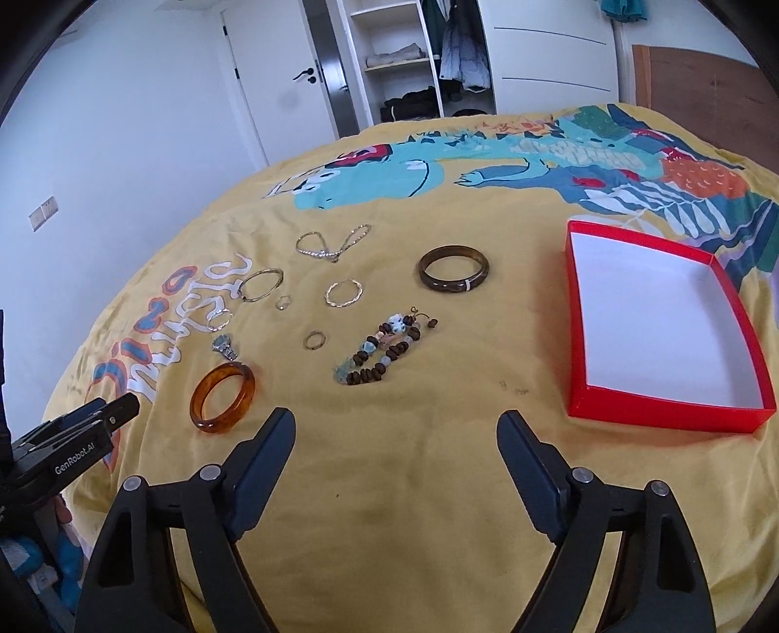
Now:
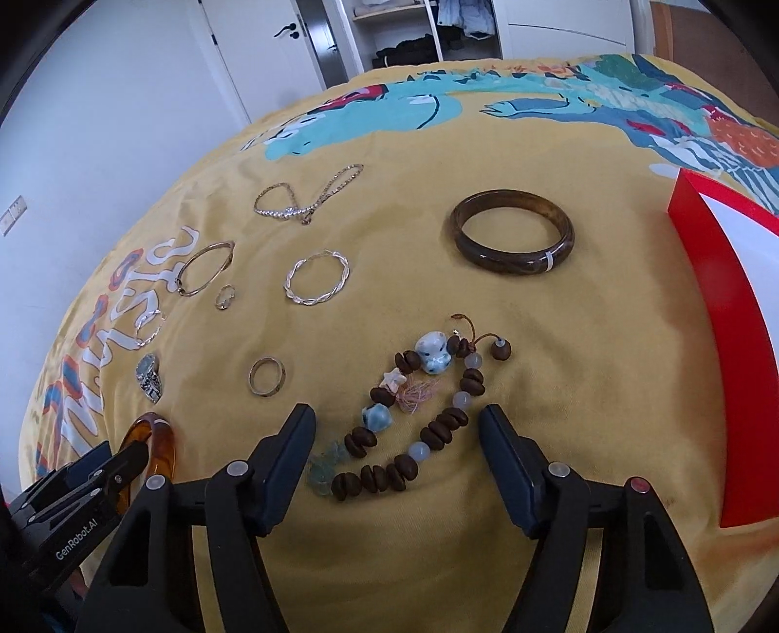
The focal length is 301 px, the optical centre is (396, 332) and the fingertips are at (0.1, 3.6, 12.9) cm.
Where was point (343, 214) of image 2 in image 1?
[358, 258]
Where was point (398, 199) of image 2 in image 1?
[390, 250]
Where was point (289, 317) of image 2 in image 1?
[327, 312]
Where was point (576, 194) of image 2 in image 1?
[500, 244]
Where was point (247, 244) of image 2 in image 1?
[293, 271]
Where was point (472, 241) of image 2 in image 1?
[428, 275]
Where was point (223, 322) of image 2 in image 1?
[283, 315]
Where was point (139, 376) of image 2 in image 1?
[215, 347]
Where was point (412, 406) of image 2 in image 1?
[384, 343]
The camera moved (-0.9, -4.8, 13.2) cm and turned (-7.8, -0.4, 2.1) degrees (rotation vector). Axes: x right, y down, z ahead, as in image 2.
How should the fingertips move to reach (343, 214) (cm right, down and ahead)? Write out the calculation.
In image 1: (358, 258)
Lens distortion: too large to triangulate
Depth ~ 20.1 cm
Right of the camera ~ -3.7 cm
Down from the camera ~ -8.4 cm
Offset = (right, down, depth) - fingertips = (-3.7, -8.4, 20.1) - (0.1, 3.6, 12.9) = (-3.8, -12.0, 7.2) cm
Between the fingers? no
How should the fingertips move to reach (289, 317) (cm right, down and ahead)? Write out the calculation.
In image 1: (327, 312)
Lens distortion: small
With the camera's turn undone = (327, 312) rotated by (7.8, 0.4, -2.1) degrees = (327, 273)
Parallax in y = 273 - 317 = -44 px
Pixels from centre = 273 - 332 = -59 px
Depth = (focal length * move down - pixels from centre * move ahead) / parallax = (301 * (-4.8) - (-59) * 13.2) / (-44) = (-1444.8 - (-778.8)) / (-44) = -666 / (-44) = 15.1 cm
Right of the camera ~ -5.6 cm
Down from the camera ~ -0.8 cm
Offset = (right, down, depth) - fingertips = (-5.6, -0.8, 15.1) - (0.1, 3.6, 12.9) = (-5.7, -4.4, 2.2) cm
Between the fingers? no
